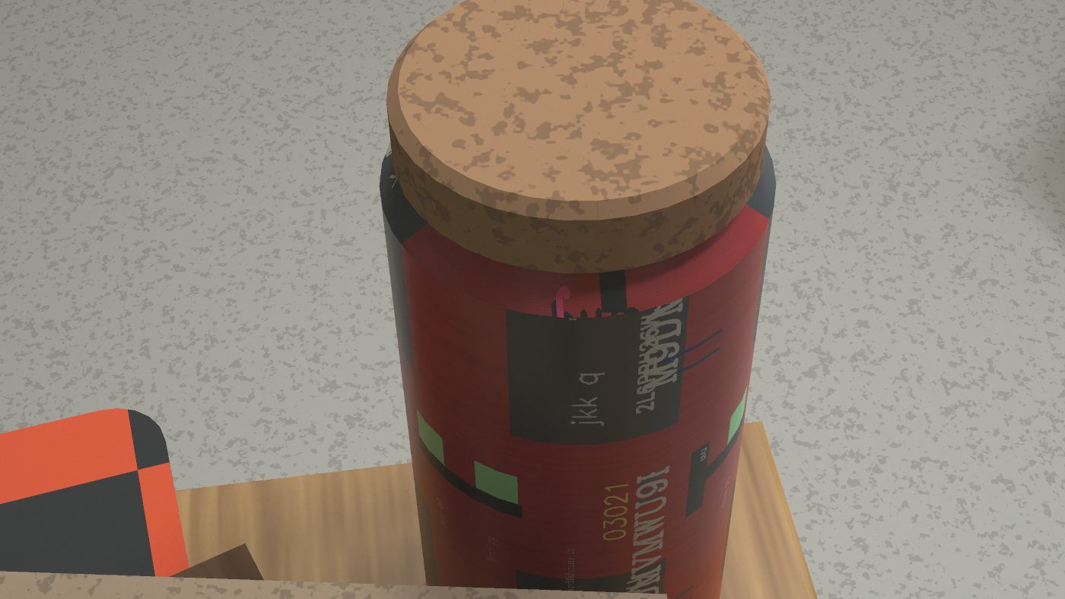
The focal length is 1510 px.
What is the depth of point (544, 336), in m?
0.235
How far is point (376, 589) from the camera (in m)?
0.257
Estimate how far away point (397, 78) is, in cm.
24.1
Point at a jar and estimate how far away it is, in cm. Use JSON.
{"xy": [577, 288], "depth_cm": 23.1}
